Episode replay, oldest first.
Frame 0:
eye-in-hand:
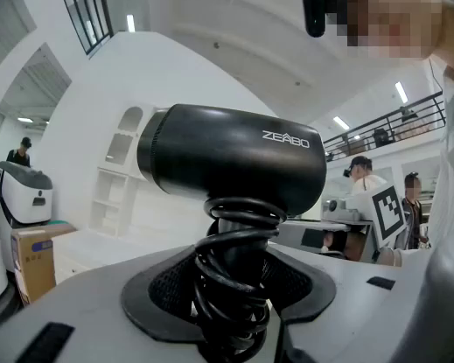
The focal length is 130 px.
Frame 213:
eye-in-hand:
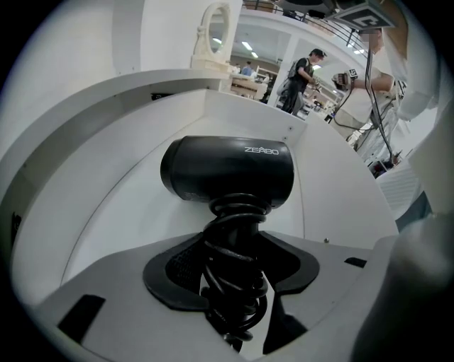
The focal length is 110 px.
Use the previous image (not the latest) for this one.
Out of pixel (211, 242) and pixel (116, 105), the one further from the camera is pixel (116, 105).
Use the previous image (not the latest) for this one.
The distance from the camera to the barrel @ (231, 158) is 8.4 cm.
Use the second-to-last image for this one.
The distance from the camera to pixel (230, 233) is 8.9 cm.
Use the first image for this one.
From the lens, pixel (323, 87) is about 314.7 cm away.
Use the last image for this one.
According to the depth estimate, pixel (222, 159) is 8.8 cm from the camera.
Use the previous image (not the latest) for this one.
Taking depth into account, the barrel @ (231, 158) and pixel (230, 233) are 5.2 cm apart.
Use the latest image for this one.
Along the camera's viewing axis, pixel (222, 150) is 8.9 cm out.
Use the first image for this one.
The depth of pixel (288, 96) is 383.9 cm.
